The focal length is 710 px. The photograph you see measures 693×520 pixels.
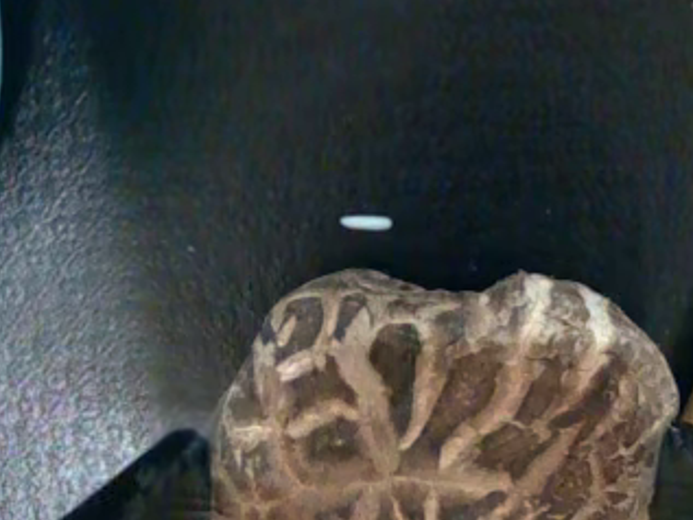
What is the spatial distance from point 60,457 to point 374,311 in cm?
6.4

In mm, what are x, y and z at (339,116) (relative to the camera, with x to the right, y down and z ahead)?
(-1, -20, 97)

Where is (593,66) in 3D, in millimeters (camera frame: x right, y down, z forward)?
(33, -26, 89)

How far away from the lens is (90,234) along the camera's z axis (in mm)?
108

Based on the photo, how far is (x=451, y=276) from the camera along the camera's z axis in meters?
0.100

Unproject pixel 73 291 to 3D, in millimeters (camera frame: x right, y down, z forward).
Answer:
(-40, 4, 111)

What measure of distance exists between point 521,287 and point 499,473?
0.070 ft

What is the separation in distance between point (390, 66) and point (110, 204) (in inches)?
1.77

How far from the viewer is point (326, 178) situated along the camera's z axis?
0.100m

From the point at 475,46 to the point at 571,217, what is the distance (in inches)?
1.05

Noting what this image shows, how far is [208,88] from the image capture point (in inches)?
3.92

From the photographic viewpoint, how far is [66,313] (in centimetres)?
11.2

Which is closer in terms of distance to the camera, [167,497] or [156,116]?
[167,497]

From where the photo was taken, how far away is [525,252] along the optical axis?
0.097 meters

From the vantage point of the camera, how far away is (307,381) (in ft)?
0.276

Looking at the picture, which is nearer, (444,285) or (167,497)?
(167,497)

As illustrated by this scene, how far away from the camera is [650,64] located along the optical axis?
8.8 cm

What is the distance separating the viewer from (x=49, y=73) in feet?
0.337

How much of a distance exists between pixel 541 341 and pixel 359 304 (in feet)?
0.070

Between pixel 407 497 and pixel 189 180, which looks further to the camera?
pixel 189 180

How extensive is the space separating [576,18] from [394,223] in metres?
0.037
